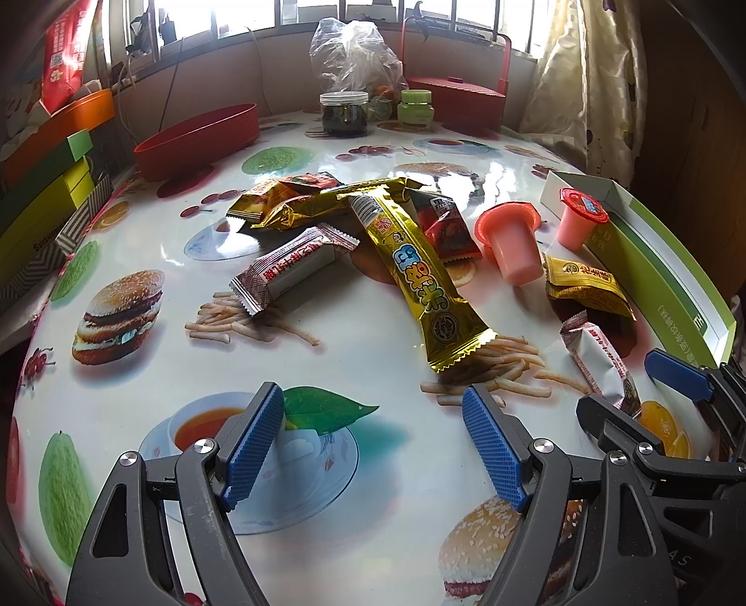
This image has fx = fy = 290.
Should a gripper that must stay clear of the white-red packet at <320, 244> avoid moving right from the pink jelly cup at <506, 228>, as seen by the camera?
no
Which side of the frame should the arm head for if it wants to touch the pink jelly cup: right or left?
right
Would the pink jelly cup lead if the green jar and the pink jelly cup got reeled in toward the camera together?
yes
